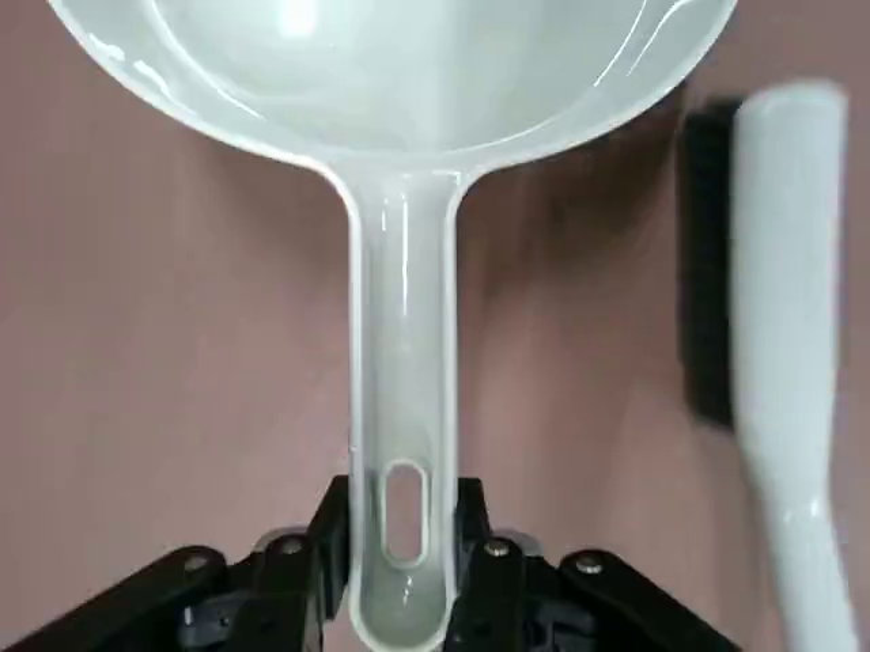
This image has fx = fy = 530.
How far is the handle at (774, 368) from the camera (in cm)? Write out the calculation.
Actual size: about 3.7 cm
Edges: (734, 369), (836, 367)
Size in pixels = sqrt((836 - 734)^2 + (369 - 367)^2) = 102 px
Distance from the camera = focal length * actual size / size in pixels = 530 * 3.7 / 102 = 19.2 cm
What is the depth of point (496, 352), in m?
0.252
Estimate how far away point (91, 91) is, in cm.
23.0
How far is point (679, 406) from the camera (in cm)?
25.9
